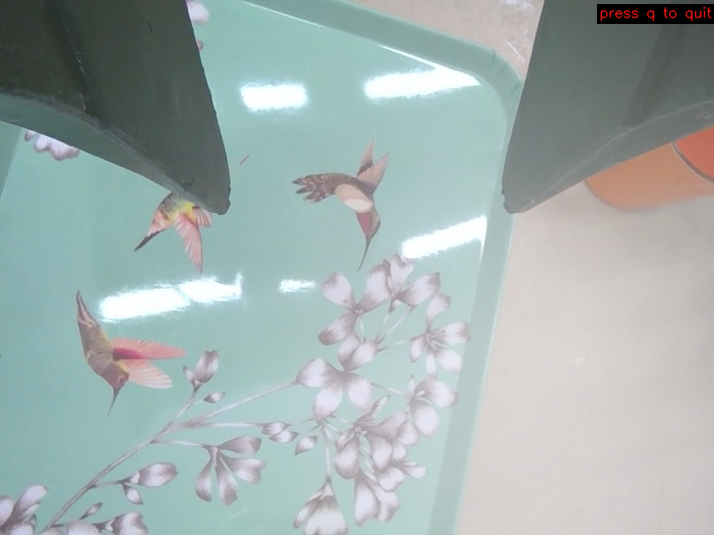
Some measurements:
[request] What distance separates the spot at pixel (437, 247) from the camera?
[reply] About 31.1 cm
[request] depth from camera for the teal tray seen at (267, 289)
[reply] About 29.1 cm
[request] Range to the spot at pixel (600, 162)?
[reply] About 9.9 cm
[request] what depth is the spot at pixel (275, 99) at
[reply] About 29.8 cm
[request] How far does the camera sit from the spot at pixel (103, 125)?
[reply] About 7.7 cm
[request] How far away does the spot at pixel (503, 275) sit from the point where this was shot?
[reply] About 30.6 cm
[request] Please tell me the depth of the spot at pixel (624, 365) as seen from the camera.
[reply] About 33.3 cm
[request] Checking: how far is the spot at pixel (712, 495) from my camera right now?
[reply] About 34.0 cm
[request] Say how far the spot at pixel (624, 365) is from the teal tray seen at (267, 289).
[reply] About 25.0 cm
